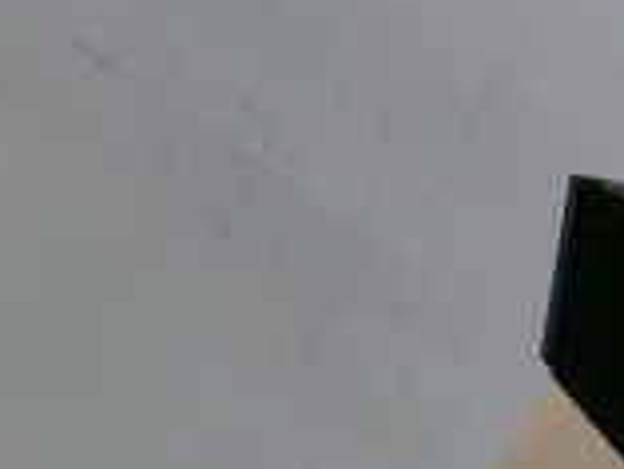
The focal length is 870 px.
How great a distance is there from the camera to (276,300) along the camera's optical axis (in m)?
0.274

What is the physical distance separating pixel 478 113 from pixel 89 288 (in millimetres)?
135

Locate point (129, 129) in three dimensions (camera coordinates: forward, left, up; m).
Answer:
(0.259, 0.056, 0.032)

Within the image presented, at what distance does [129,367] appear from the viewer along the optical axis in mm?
263

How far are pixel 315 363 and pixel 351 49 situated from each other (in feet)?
0.324

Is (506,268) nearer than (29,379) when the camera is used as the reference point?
No

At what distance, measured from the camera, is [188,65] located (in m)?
0.263

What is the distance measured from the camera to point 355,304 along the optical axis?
0.281 meters

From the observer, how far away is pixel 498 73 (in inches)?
11.44

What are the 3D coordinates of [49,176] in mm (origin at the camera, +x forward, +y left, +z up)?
(253, 79, 17)

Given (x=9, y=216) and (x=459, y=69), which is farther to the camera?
(x=459, y=69)

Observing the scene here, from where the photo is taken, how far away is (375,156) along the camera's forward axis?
281mm

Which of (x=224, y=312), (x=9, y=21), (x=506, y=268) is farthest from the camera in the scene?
(x=506, y=268)

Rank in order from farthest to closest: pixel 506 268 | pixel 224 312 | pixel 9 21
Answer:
pixel 506 268
pixel 224 312
pixel 9 21

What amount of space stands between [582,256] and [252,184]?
169 millimetres

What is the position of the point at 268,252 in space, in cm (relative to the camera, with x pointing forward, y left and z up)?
(27.3, 1.4, -0.6)

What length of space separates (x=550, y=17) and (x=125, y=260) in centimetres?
15.6

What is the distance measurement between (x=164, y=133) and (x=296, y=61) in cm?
4.7

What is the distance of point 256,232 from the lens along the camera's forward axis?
27.2 cm

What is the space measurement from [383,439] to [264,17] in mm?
137

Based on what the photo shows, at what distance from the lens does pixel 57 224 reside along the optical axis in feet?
0.835

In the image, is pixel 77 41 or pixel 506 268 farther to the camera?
pixel 506 268

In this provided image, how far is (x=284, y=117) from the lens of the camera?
27.2 centimetres
